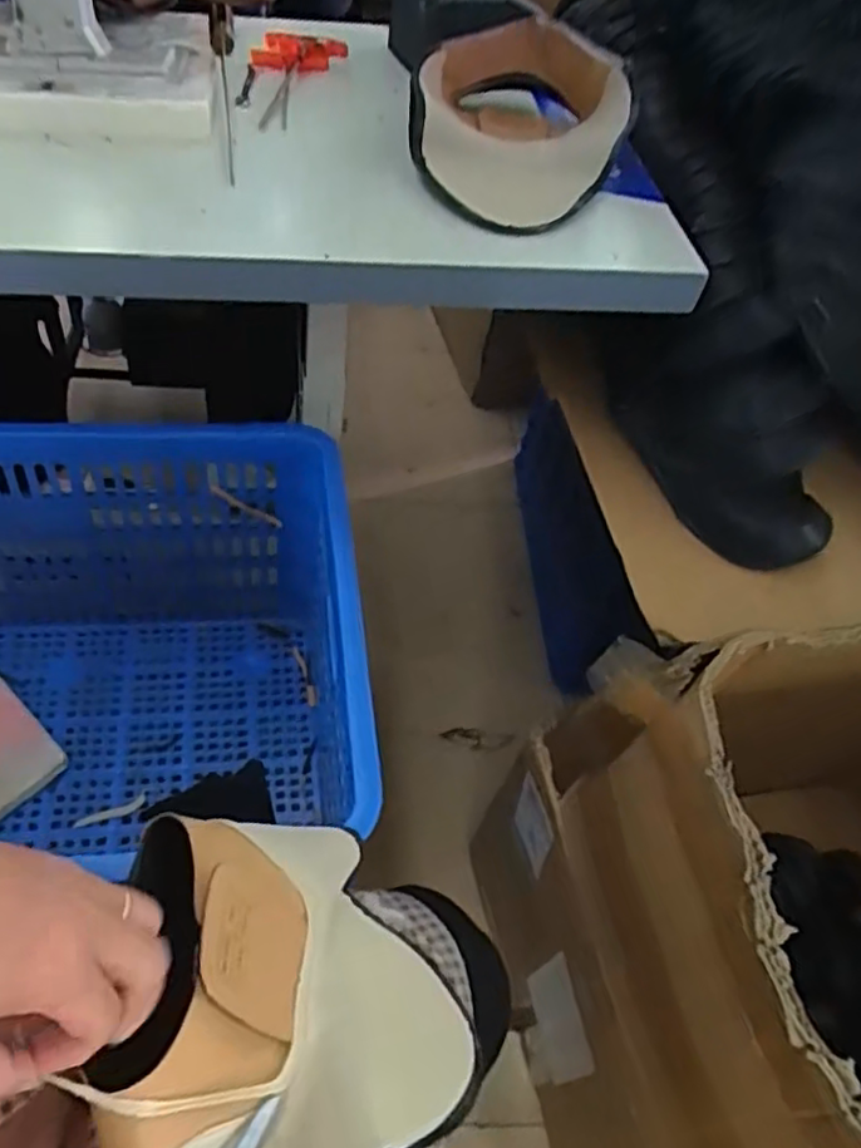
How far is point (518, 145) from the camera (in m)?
0.663
